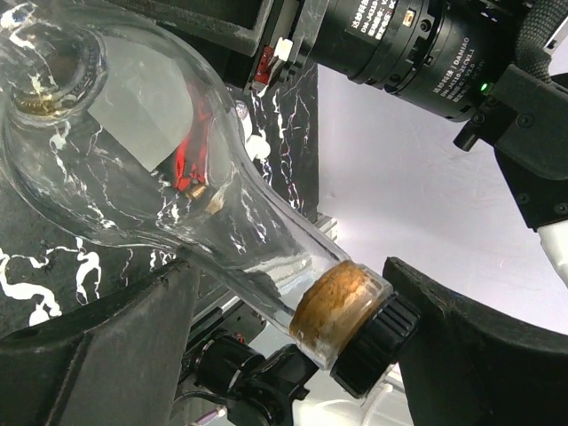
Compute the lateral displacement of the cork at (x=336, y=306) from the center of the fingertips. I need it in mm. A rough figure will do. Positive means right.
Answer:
13
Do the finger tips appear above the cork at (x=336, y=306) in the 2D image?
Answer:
yes
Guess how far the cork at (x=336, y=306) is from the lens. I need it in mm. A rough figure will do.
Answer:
94
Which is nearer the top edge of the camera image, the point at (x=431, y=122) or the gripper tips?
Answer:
the point at (x=431, y=122)
